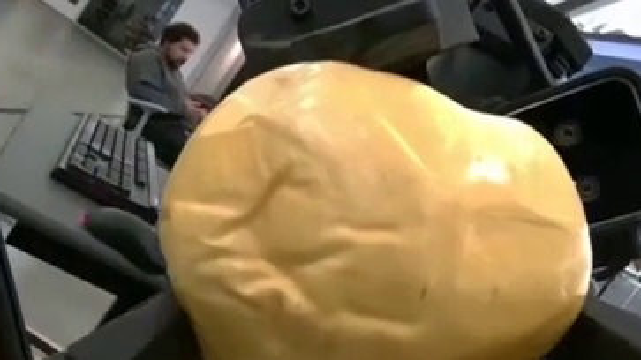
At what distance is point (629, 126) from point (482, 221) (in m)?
0.115

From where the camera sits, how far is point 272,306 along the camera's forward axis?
0.266 feet

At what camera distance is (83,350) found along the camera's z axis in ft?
0.242

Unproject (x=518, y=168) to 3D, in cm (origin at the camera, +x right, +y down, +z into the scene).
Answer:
(3.0, -0.2, 8.7)

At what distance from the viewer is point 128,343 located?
76 millimetres

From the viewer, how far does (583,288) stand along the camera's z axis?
8.7 centimetres

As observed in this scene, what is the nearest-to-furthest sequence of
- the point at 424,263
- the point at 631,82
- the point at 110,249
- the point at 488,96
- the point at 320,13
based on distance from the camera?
the point at 424,263 < the point at 320,13 < the point at 631,82 < the point at 488,96 < the point at 110,249

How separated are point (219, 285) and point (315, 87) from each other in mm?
33

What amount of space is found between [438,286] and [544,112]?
119 millimetres

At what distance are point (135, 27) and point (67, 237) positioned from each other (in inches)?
189.52

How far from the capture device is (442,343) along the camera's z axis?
79 millimetres

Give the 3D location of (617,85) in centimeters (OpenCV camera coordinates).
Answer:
(8.8, -2.8, 17.2)

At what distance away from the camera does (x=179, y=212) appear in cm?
8.9

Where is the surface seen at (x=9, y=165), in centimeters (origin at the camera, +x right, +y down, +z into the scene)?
(-39.8, -1.9, 73.1)

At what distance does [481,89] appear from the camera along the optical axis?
22.9 cm

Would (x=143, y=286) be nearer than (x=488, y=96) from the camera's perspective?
No

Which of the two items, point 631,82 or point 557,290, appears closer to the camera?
point 557,290

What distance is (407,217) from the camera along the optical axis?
0.079 metres

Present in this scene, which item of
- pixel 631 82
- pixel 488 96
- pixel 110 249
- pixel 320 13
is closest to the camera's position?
pixel 320 13

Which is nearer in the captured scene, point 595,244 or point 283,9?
point 283,9

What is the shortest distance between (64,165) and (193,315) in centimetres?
78.5

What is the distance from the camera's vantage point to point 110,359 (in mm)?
71

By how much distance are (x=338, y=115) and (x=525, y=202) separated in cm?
3.0
